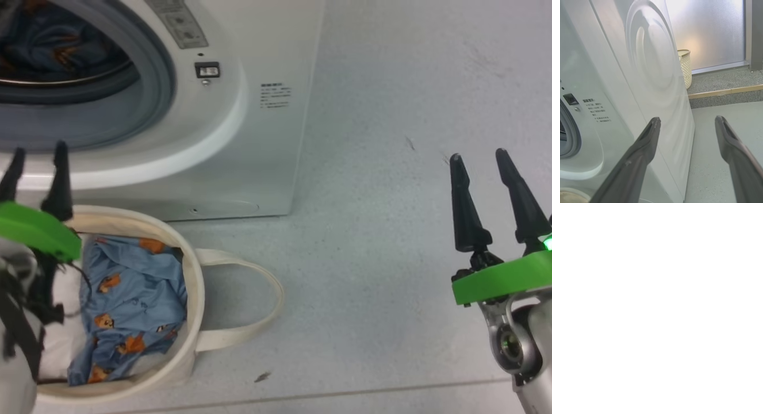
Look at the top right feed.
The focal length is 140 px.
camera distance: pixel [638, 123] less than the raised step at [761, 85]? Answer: Yep.
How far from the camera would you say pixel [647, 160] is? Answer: 84 millimetres.
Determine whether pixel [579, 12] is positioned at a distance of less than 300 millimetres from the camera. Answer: Yep.
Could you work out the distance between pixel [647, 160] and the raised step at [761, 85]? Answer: 976 millimetres.
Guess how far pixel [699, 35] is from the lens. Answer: 1054 millimetres.
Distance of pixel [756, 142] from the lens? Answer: 609 millimetres.
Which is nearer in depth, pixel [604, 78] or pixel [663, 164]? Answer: Pixel [604, 78].
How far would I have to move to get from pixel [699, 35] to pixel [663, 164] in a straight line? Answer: 1008 millimetres.
